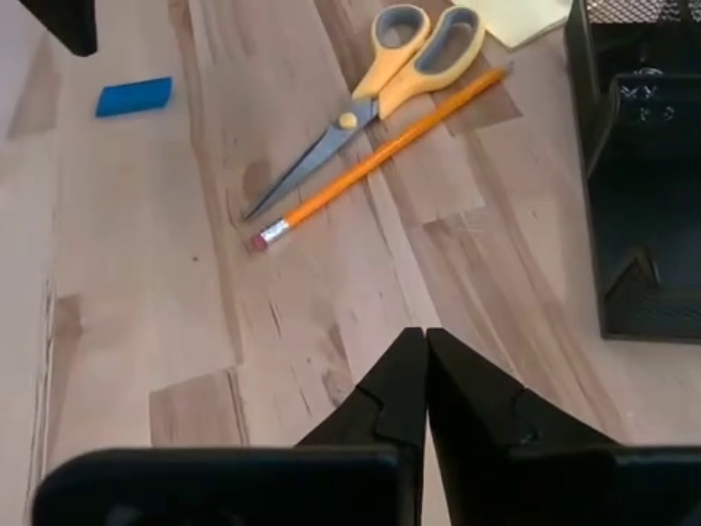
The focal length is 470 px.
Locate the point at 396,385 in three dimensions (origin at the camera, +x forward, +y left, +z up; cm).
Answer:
(7.5, -0.7, -1.9)

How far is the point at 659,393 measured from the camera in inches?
6.95

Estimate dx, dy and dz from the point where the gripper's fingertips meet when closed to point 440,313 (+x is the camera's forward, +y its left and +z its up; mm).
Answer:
(99, -21, -3)

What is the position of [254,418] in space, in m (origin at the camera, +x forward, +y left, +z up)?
(0.196, 0.039, -0.063)

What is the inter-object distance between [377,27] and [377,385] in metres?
0.289

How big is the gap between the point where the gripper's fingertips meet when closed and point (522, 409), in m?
0.043

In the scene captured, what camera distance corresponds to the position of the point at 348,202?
0.802 ft

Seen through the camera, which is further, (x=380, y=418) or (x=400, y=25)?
(x=400, y=25)

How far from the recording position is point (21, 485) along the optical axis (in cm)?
19.7

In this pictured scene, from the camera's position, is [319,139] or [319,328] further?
[319,139]

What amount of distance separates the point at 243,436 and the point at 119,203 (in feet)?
0.487

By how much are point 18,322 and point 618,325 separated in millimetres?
271

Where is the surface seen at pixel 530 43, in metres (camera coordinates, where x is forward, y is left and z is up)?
(0.286, -0.112, 0.136)

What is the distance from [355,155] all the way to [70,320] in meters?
0.162

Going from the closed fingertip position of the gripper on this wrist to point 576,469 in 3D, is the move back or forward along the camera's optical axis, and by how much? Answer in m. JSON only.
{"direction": "back", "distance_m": 0.069}

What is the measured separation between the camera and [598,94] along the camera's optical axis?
213mm

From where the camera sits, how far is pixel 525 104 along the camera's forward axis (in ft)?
0.858

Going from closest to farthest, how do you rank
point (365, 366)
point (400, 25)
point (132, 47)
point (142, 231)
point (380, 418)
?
point (380, 418) < point (365, 366) < point (142, 231) < point (400, 25) < point (132, 47)

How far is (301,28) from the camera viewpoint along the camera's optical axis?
0.323m

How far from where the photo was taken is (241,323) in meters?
0.219

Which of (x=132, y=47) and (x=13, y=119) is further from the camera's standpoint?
(x=132, y=47)

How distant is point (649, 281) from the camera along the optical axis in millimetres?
154

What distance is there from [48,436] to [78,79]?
0.234 m

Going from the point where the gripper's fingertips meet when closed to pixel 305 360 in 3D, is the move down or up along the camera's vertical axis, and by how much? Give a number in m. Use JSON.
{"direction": "down", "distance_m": 0.023}

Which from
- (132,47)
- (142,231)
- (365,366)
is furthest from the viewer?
(132,47)

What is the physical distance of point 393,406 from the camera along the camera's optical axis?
0.222ft

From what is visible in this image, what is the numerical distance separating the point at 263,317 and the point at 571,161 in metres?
0.173
